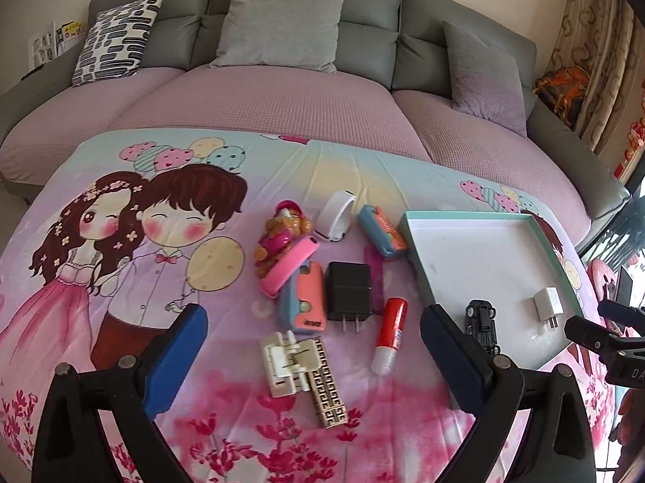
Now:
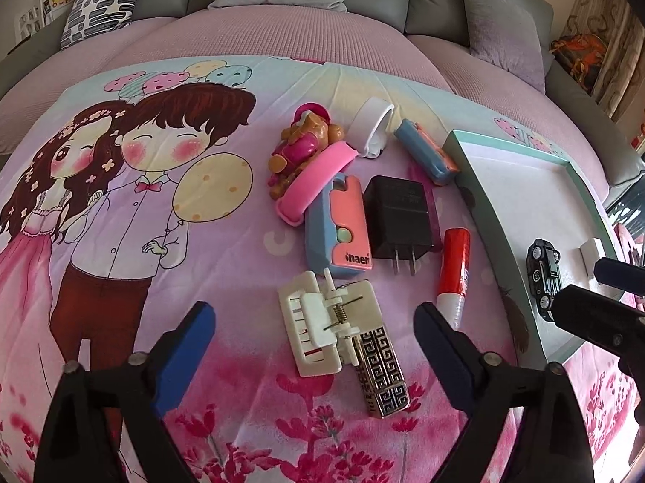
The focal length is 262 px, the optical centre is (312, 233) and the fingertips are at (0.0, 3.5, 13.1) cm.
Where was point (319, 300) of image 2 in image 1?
[281, 350]
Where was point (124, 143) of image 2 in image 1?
[143, 219]
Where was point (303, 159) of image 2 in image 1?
[280, 249]
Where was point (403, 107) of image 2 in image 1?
[370, 187]
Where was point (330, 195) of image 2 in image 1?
[297, 278]
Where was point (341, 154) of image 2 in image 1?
[305, 249]
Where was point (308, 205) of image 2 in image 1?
[281, 285]
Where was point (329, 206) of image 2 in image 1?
[295, 286]
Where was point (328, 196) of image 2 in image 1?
[295, 278]
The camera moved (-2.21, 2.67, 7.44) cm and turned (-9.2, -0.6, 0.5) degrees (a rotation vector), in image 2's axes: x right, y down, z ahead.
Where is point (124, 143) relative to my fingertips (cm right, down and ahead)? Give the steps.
Same point in image 1: (143, 219)
Lens distortion: too large to triangulate
Depth by eye: about 19.1 cm
Right of the camera: about -17.8 cm
Down from the camera: about -8.5 cm
From the fingertips = (right, down, depth) - fingertips = (-17.8, -8.5, 19.1) - (0.0, 3.5, 13.1) = (-17.8, -12.0, 6.0) cm
Between the fingers? no
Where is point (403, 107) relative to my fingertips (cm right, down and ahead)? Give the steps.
Same point in image 1: (370, 187)
Lens distortion: too large to triangulate
Depth by eye: about 27.2 cm
Right of the camera: about 10.9 cm
Down from the camera: about -14.9 cm
From the fingertips = (right, down, depth) - fingertips = (10.9, -14.9, 27.2) - (0.0, 3.5, 13.1) = (10.9, -18.4, 14.1) cm
Between the fingers? no
